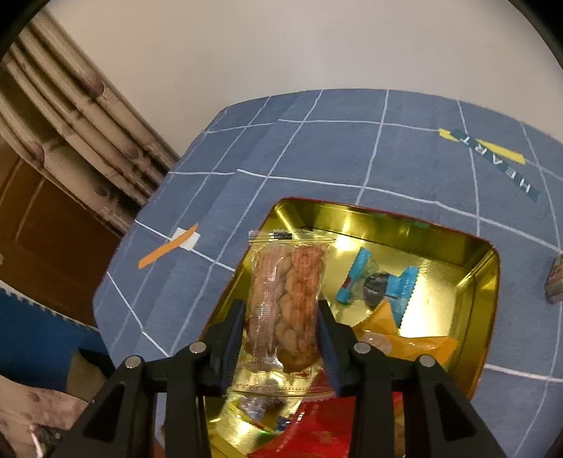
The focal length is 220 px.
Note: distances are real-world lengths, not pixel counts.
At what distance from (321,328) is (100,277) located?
1.016m

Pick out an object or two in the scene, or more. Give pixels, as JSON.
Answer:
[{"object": "plain pale wall", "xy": [282, 49]}]

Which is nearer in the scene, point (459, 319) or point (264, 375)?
point (264, 375)

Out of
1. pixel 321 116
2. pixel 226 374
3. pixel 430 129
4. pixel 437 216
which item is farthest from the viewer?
pixel 321 116

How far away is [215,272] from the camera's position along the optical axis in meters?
0.230

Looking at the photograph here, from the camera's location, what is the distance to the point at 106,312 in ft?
0.942

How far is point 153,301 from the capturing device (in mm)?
249

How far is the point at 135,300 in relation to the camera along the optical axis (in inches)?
10.51

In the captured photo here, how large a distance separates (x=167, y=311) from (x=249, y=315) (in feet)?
0.577

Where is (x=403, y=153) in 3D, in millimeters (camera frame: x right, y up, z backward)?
(139, 90, -219)

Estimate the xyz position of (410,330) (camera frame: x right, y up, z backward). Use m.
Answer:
(0.094, -0.072, -0.130)

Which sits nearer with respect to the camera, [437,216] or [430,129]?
[437,216]

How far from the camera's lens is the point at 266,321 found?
101 mm

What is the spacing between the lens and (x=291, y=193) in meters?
0.249

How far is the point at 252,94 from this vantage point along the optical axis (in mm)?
449

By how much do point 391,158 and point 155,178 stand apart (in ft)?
3.062

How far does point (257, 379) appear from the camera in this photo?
0.089m

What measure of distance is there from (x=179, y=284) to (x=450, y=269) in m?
0.277
